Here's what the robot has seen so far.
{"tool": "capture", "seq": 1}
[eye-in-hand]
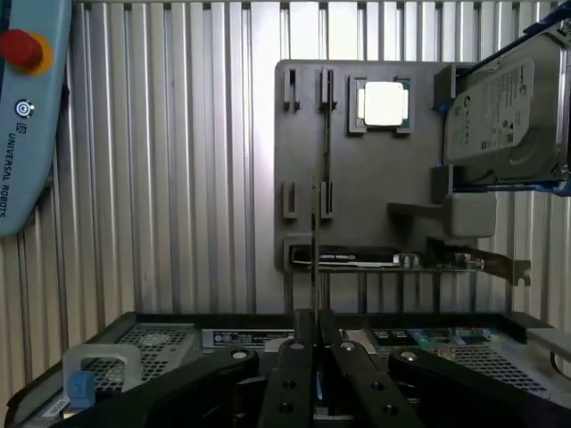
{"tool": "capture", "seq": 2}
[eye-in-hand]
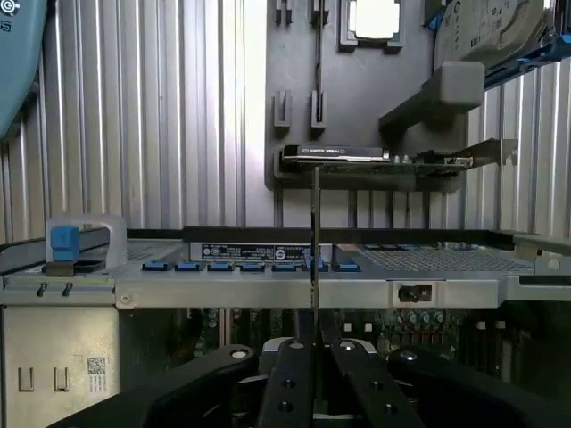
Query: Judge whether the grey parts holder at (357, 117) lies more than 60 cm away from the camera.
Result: No.
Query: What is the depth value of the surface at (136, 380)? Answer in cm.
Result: Approximately 23.2 cm.
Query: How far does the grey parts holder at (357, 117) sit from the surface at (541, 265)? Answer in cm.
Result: Approximately 21.1 cm.
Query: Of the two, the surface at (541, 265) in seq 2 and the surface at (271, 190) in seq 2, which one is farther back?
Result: The surface at (271, 190) in seq 2.
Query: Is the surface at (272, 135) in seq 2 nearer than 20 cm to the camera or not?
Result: No.
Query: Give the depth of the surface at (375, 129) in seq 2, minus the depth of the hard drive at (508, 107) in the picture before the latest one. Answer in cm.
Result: 10.4 cm.
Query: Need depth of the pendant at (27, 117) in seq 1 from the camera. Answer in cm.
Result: Approximately 31.9 cm.
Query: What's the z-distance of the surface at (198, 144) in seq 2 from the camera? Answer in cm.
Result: Approximately 36.1 cm.
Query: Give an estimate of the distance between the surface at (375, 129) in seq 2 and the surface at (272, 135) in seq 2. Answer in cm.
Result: Approximately 10.6 cm.
